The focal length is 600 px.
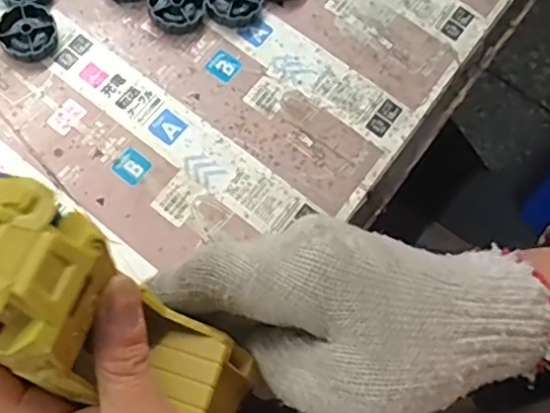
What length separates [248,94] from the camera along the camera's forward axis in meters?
0.40

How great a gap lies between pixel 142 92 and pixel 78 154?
0.06m

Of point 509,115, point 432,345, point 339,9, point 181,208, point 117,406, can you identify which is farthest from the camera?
point 509,115

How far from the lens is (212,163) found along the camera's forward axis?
383mm

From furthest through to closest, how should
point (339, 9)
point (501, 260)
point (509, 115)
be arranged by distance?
1. point (509, 115)
2. point (339, 9)
3. point (501, 260)

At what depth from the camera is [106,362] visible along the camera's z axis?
21.9 centimetres

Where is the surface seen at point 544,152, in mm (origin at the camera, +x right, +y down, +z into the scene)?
(499, -105, 1237)

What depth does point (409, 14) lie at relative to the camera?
0.44m

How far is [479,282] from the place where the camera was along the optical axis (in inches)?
10.77

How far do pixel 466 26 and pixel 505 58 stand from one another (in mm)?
887

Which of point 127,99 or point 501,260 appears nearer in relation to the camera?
point 501,260

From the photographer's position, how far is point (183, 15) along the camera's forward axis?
0.40 meters

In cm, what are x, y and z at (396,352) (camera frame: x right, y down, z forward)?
(4.5, 5.6, 24.4)

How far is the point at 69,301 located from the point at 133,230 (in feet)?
0.56

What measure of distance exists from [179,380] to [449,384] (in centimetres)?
10.8

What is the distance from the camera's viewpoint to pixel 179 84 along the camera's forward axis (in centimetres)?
39.6

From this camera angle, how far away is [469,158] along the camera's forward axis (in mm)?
555

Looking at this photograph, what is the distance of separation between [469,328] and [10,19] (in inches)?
12.95

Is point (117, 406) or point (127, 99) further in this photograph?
point (127, 99)

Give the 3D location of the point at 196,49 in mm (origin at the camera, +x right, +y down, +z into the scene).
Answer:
(-55, -109, 407)

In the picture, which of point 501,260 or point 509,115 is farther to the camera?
point 509,115

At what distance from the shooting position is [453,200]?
1.748 ft

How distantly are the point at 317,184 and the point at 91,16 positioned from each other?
19.3cm
